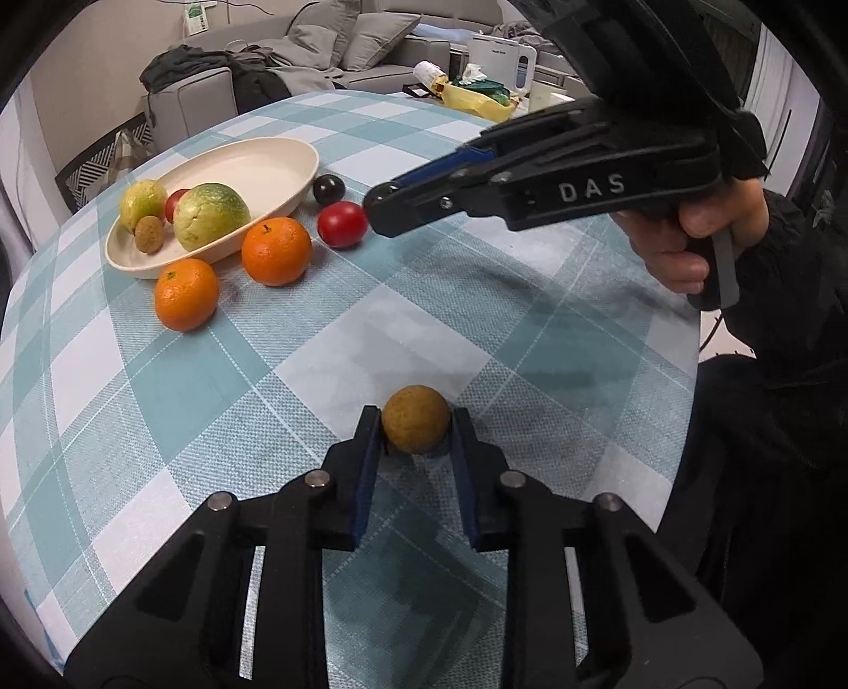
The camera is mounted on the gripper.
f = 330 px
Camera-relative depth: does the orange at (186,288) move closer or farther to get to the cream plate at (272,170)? farther
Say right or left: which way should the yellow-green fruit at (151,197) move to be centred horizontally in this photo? right
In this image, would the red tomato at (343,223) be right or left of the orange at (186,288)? right
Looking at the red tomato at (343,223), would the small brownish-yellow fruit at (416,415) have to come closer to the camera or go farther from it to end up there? farther
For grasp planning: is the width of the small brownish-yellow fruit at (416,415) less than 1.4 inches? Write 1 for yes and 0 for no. 1
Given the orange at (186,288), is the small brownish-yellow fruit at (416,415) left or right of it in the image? right
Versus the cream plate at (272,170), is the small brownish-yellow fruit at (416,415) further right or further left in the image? right
